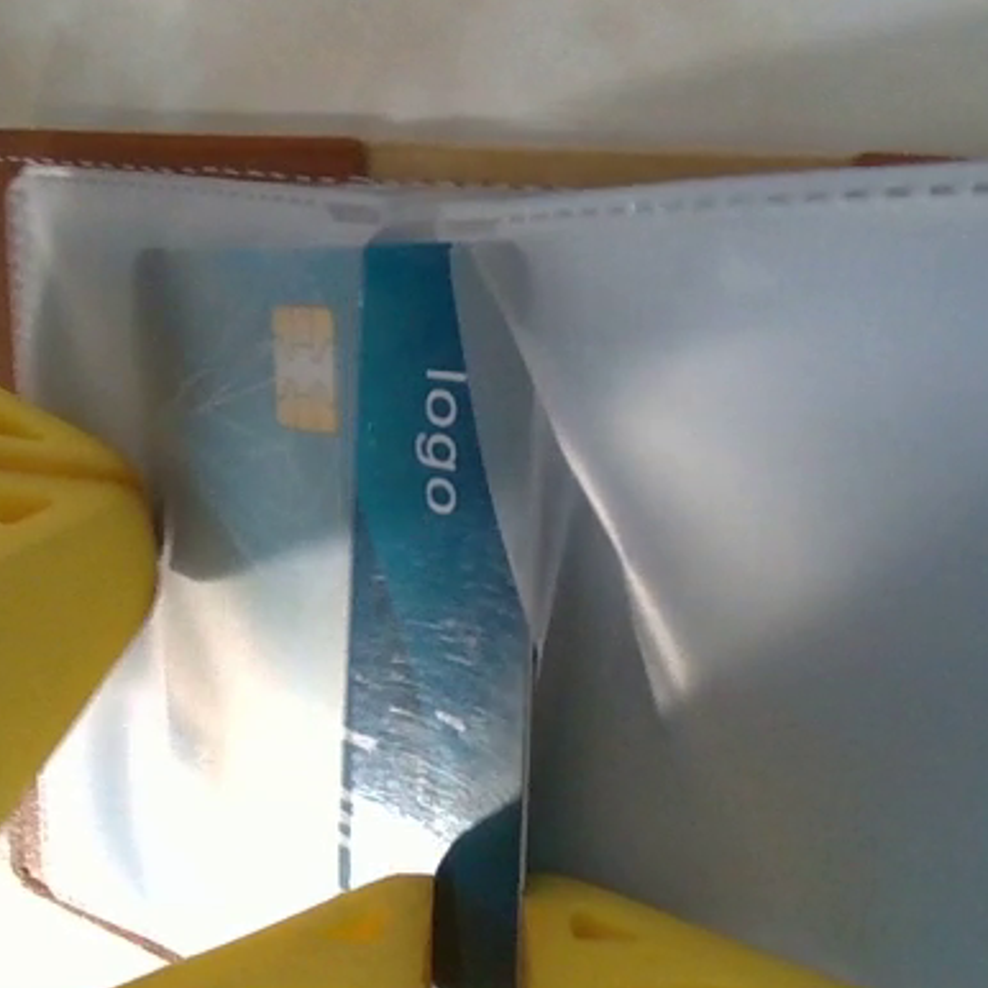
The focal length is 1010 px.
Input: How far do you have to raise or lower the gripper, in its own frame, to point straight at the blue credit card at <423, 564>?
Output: 28 millimeters up
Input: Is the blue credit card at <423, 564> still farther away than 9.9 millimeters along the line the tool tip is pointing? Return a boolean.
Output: true
